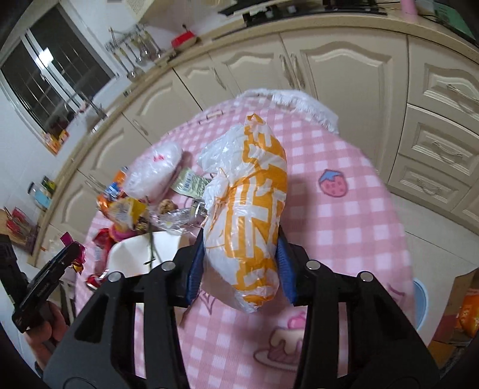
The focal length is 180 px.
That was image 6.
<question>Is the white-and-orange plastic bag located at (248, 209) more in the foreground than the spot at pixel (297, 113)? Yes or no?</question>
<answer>yes</answer>
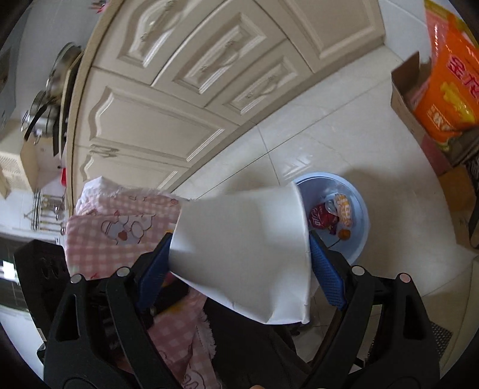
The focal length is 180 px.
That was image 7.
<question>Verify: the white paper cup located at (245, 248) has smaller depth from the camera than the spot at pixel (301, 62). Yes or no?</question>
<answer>yes</answer>
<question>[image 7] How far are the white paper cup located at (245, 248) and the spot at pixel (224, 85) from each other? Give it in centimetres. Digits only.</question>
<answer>62.2</answer>
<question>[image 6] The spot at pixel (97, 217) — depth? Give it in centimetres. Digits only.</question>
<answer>34.9</answer>
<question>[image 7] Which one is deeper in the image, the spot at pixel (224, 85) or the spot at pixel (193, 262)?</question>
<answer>spot at pixel (224, 85)</answer>
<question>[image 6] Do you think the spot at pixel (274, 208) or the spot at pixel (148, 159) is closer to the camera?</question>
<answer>spot at pixel (274, 208)</answer>
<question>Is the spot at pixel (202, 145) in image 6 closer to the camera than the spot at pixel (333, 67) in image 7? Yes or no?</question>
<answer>yes</answer>
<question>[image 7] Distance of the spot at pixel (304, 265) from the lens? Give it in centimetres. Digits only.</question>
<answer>9.2</answer>
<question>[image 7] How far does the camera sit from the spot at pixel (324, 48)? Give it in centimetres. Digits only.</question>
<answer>48.9</answer>
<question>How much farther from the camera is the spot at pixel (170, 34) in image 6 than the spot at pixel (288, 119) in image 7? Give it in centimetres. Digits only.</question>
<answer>48.0</answer>
